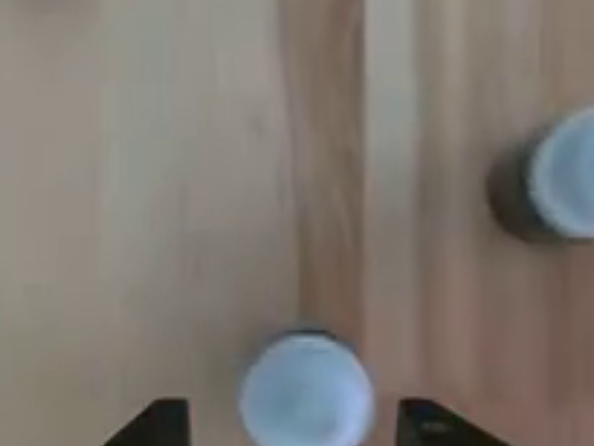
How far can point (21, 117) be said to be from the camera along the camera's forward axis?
16.1 centimetres

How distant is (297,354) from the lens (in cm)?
12.6

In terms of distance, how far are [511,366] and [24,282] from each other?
0.084 metres

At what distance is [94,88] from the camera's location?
161mm

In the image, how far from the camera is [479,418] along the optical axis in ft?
0.527

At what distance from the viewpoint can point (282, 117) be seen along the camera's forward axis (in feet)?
0.532

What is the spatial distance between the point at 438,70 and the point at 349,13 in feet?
0.059

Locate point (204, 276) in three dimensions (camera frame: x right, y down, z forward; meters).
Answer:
(-0.016, 0.009, 0.161)

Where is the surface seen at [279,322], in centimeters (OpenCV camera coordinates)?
(-0.3, 1.7, 16.1)

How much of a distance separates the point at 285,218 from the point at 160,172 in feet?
0.075

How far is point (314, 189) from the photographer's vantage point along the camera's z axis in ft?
0.531

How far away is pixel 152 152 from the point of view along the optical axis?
0.529ft

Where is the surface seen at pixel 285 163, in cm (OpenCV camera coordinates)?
(-0.2, -1.0, 16.2)

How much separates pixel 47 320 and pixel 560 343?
88 mm

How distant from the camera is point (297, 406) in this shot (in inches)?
4.81

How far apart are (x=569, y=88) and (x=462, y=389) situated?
5.4cm

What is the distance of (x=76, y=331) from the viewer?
16.0cm
